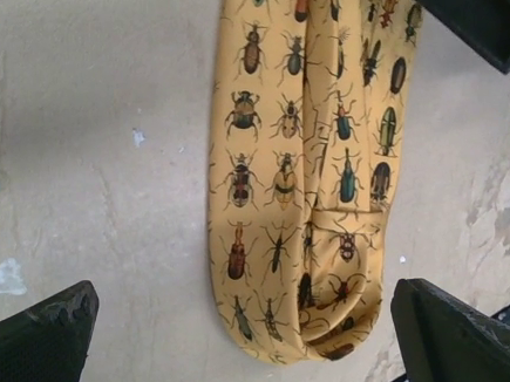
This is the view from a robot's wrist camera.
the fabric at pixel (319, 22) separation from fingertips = 17.1 centimeters.
